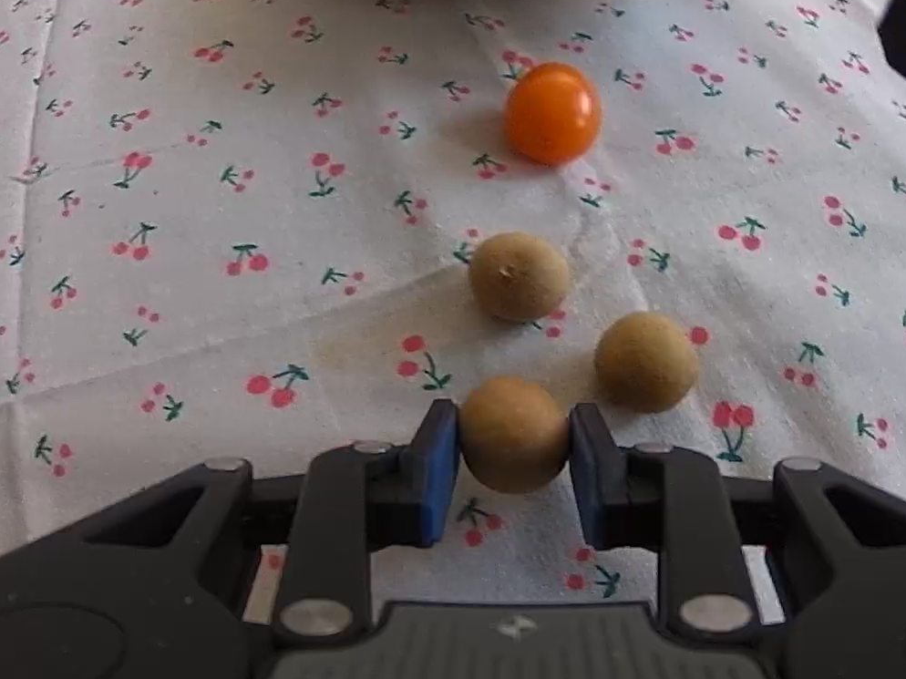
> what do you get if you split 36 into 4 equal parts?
each part is 9.
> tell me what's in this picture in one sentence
a dark gripper holds a small round brown object over a white cloth with a cherry print, with two similar brown objects and a shiny orange one that looks like a cherry tomato nearby.
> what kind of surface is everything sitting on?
a white cherry-print tablecloth
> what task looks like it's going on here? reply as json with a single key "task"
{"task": "picking up a small round brown object with a gripper"}
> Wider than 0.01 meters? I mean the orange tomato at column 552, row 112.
Yes
